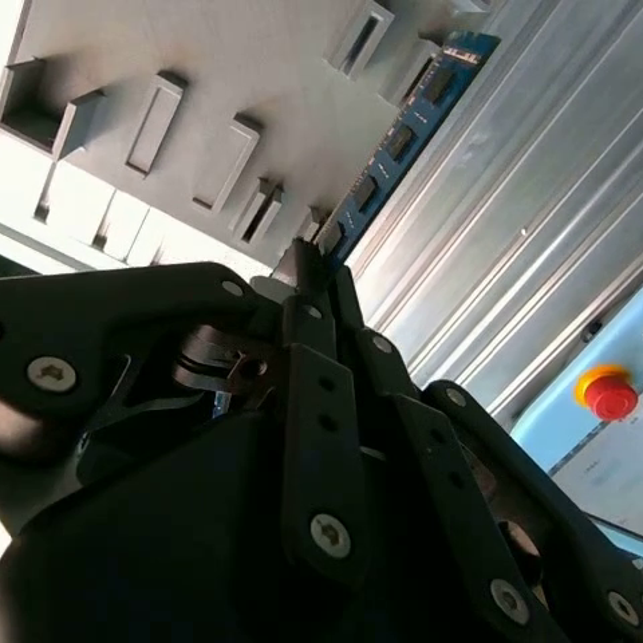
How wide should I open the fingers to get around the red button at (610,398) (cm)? Maybe 2.8cm.
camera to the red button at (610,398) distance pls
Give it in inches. Roughly 13.4in.
